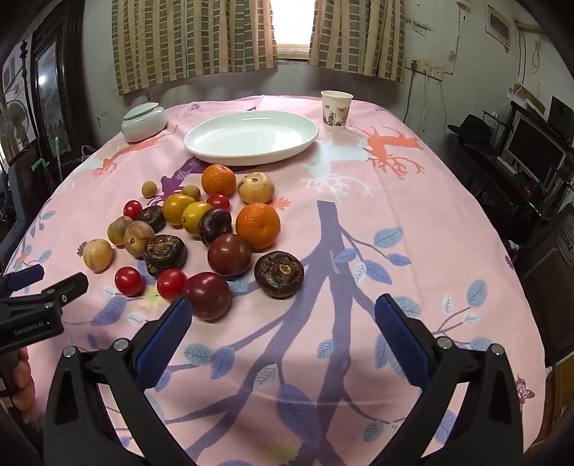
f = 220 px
deeper object, the paper cup at (336,108) vs pixel (353,245) ... the paper cup at (336,108)
true distance the paper cup at (336,108) to pixel (430,185) ... 25.7 cm
estimated 3D distance, pixel (343,386) to the dark red tomato at (208,295) ... 12.7 cm
pixel (245,99) camera range ... 62.6 cm
the dark red tomato at (208,295) distance from viewpoint ... 15.9 cm
pixel (430,185) distance to camera ... 29.7 cm
